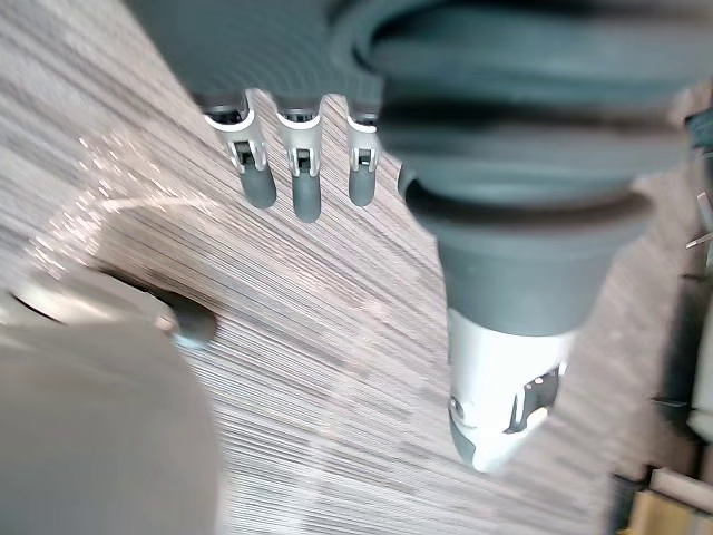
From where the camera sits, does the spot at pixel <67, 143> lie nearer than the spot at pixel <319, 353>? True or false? True
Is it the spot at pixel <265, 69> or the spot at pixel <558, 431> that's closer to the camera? The spot at pixel <265, 69>
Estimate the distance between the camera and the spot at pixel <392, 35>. 5.1 centimeters
